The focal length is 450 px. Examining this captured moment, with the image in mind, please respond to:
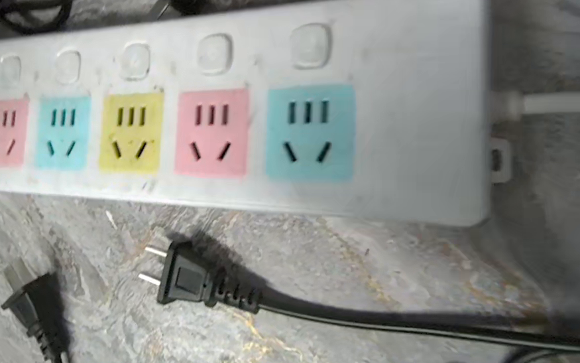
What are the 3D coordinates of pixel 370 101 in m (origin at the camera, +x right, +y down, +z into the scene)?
(0.028, -0.027, 0.162)

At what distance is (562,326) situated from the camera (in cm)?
17.0

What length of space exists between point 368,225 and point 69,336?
0.170 metres

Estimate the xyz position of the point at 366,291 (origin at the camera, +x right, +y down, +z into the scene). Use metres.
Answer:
(0.030, 0.041, 0.191)

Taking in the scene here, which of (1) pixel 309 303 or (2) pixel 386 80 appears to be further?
(1) pixel 309 303

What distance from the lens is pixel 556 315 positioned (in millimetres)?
171

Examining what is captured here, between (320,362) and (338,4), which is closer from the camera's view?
(338,4)

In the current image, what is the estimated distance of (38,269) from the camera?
24.7 cm

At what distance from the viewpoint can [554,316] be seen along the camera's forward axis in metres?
0.171

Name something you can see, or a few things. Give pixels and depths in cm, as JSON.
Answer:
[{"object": "loose black plug", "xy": [183, 282], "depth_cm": 20.2}]

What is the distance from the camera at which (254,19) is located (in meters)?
0.178

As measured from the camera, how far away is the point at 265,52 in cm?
17.6

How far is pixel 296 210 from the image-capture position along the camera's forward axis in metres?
0.171

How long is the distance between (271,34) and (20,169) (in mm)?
145

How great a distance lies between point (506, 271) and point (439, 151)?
0.176 ft

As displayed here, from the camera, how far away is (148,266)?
0.734ft

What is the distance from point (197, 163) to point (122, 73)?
0.057 meters

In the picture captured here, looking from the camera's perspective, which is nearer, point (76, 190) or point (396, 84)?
point (396, 84)
